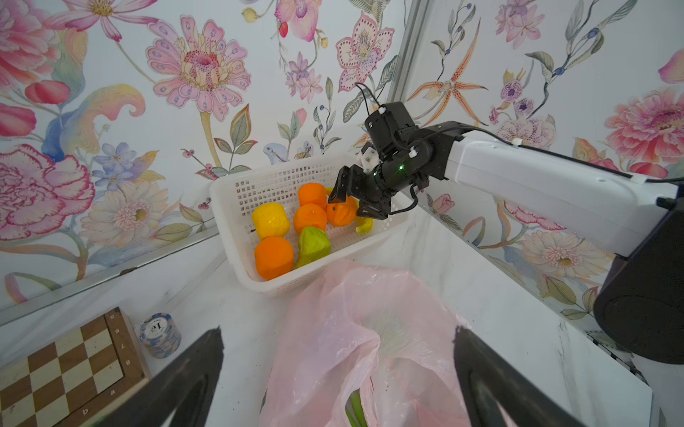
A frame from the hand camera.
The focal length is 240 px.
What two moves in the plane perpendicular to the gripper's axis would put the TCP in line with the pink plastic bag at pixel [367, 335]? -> The gripper should go 32 millimetres right and 159 millimetres down.
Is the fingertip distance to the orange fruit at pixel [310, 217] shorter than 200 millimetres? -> no
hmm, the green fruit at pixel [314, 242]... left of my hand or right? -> I'd say left.
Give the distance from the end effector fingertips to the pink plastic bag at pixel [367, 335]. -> 203 millimetres, roughly.
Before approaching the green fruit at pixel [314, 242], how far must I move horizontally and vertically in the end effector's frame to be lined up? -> The sideways and vertical offset from the gripper's axis to the green fruit at pixel [314, 242] is 44 millimetres left and 164 millimetres down.
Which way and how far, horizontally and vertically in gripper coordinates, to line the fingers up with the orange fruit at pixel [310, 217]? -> To line the gripper up with the orange fruit at pixel [310, 217] in its own frame, it should move 60 millimetres left and 152 millimetres down.
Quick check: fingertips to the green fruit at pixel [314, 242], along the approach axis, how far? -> 305 millimetres in the pointing direction.
